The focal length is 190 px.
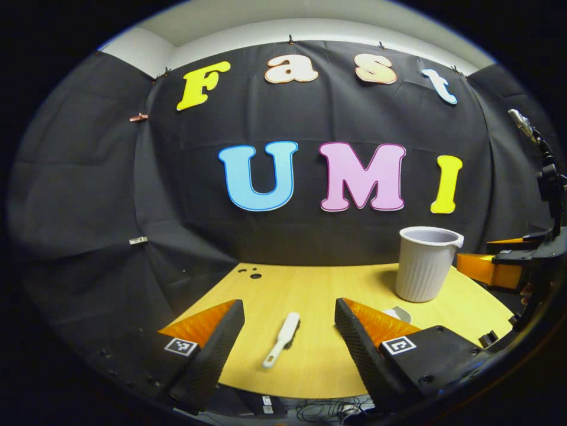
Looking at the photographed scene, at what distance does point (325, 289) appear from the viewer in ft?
2.183

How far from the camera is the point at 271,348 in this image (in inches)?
14.31

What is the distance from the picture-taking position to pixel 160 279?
2.376 ft

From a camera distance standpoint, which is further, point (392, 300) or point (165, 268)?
point (165, 268)

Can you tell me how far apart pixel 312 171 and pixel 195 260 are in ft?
2.364

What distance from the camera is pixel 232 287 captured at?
701 mm

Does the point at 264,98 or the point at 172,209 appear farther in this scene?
the point at 172,209

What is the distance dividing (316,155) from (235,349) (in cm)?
76.1

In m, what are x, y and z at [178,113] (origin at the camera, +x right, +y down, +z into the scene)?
(-0.496, -0.534, 0.677)

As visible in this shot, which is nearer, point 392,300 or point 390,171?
point 392,300

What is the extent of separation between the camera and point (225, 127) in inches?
26.61

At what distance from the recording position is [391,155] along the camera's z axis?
0.618m

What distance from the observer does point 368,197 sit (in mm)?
690

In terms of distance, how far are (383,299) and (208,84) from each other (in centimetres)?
123.5

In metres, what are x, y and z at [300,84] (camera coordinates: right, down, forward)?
(0.068, -0.580, 0.584)

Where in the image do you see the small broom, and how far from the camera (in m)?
(288, 328), 0.408 m

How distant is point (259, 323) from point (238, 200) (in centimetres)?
53.5

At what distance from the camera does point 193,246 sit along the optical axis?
32.98 inches
